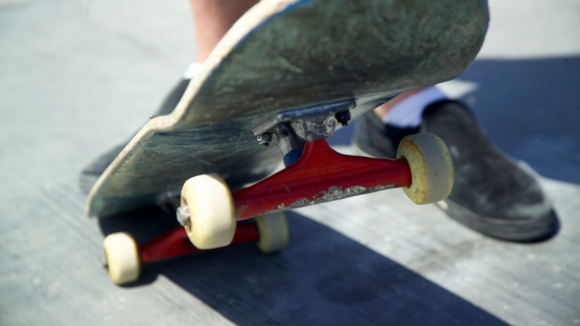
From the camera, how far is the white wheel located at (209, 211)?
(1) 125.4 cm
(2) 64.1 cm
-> 2
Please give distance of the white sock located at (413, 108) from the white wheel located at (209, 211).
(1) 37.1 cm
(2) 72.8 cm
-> 1
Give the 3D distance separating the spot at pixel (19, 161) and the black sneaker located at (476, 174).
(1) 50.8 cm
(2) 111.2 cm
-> 1
